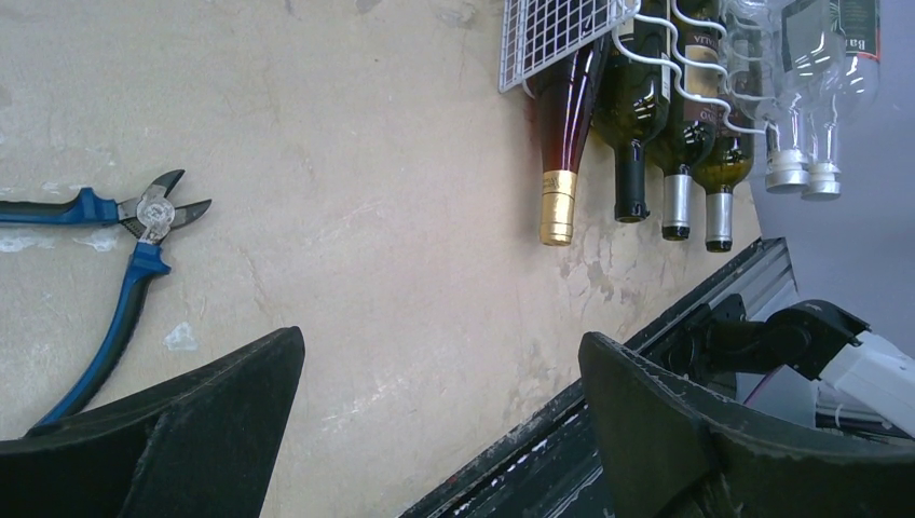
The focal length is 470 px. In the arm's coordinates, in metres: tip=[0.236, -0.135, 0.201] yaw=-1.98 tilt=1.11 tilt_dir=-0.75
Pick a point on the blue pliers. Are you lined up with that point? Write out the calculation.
Blue pliers: at (147, 215)
Spot straight below the gripper: (286, 336)
Offset right in the image ≈ -0.084 m
Offset up in the image ≈ 0.065 m
Image right, in the arm's axes = (cos(yaw), sin(yaw)) = (cos(-1.98), sin(-1.98)) = (-0.398, -0.917)
Image up, in the arm's axes = (-sin(yaw), cos(yaw)) = (0.917, -0.398)
Move = offset right · image right + offset up · image up = -0.084 · (-0.398, -0.917) + 0.065 · (0.917, -0.398) = (0.093, 0.051) m
New position = tip + move = (0.236, -0.135) + (0.093, 0.051) = (0.329, -0.084) m
Distance to move = √(0.093² + 0.051²) = 0.106 m
Lined up (within 0.02 m)? 0.106 ≥ 0.02, so no
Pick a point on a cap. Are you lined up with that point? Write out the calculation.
Cap: at (560, 180)
Spot straight below the gripper: (286, 336)
Offset right in the image ≈ 0.209 m
Offset up in the image ≈ 0.134 m
Image right, in the arm's axes = (cos(yaw), sin(yaw)) = (cos(-1.98), sin(-1.98)) = (-0.398, -0.917)
Image up, in the arm's axes = (-sin(yaw), cos(yaw)) = (0.917, -0.398)
Move = offset right · image right + offset up · image up = 0.209 · (-0.398, -0.917) + 0.134 · (0.917, -0.398) = (0.040, -0.245) m
New position = tip + move = (0.236, -0.135) + (0.040, -0.245) = (0.276, -0.380) m
Distance to move = √(0.040² + (-0.245)²) = 0.248 m
Lined up (within 0.02 m)? 0.248 ≥ 0.02, so no
